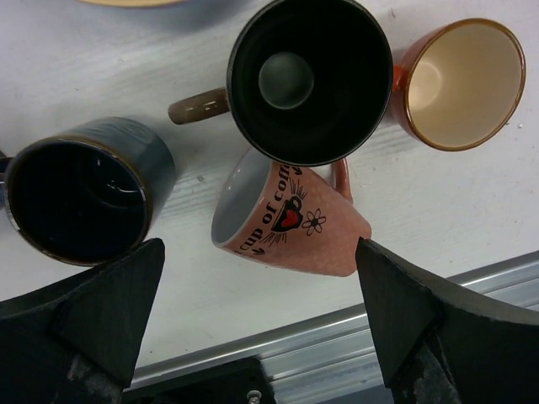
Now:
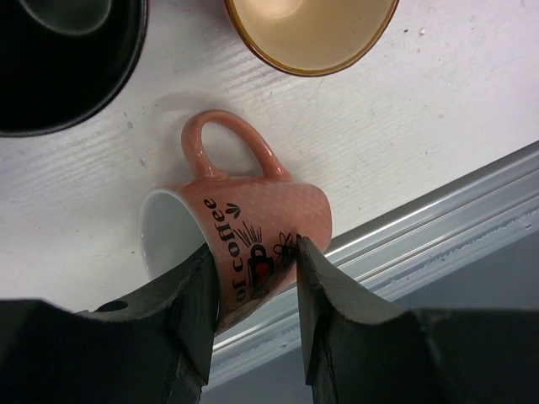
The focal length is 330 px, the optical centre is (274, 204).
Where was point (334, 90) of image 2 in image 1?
[445, 162]
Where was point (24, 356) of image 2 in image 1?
on the gripper
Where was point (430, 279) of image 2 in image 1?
hidden
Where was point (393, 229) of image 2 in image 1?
[479, 285]
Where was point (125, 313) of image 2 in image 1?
on the gripper
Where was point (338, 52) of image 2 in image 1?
[466, 137]
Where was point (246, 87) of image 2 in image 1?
[380, 152]
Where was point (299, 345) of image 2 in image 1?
[377, 384]
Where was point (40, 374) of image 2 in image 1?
on the gripper
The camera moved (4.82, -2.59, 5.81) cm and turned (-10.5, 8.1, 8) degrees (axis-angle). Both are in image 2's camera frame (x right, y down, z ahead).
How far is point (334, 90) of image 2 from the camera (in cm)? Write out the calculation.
Same point in image 1: (445, 162)
Lens distortion: small
Corrected for the turn = (445, 162) rotated by (10.5, -8.1, -8) degrees = (384, 83)
Parallax in x = 384 − 334 = 50 px
Pixels from centre = 384 − 274 = 110 px
Depth = (focal length × move right − pixels from centre × move ahead) / parallax = (330 × 4.82 − 110 × 5.81) / 50 = (1590.6 − 639.1) / 50 = 951.5 / 50 = 19.0 cm
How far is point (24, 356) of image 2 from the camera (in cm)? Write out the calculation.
Same point in image 1: it moves with the camera, so can't triangulate
Depth ≈ 3.5 cm
